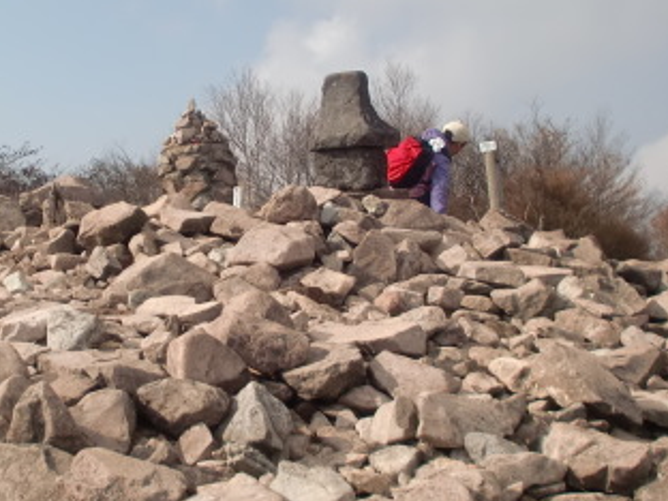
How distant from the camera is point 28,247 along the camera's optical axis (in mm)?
6519

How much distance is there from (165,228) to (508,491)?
12.2 feet

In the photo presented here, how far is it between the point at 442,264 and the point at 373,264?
0.73 metres

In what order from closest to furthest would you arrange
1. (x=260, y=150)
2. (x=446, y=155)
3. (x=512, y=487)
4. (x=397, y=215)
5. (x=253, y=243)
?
(x=512, y=487) → (x=253, y=243) → (x=397, y=215) → (x=446, y=155) → (x=260, y=150)

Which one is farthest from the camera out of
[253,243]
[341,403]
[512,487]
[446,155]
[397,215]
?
[446,155]

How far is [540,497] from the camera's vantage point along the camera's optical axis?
3757 millimetres

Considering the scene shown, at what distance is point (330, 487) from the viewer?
11.5 feet

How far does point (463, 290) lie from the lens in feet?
20.2

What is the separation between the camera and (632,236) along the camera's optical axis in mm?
16952

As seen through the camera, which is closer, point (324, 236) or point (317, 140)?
point (324, 236)

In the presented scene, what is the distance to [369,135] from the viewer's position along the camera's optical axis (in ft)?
32.4

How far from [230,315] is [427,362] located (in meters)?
1.05

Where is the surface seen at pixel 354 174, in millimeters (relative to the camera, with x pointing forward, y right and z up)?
(10058, 197, 811)

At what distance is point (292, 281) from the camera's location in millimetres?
5787

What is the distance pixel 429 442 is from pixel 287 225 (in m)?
2.47

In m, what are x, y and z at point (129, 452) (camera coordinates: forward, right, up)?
(3.63, -0.80, -0.79)

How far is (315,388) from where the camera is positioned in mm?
4249

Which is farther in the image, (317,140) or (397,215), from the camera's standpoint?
(317,140)

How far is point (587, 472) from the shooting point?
12.6 ft

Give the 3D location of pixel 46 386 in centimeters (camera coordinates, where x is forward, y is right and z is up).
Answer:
(361, -113, -54)

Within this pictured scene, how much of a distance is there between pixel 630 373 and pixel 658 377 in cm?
26

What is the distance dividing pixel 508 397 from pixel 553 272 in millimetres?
1992

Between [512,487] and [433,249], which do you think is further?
[433,249]
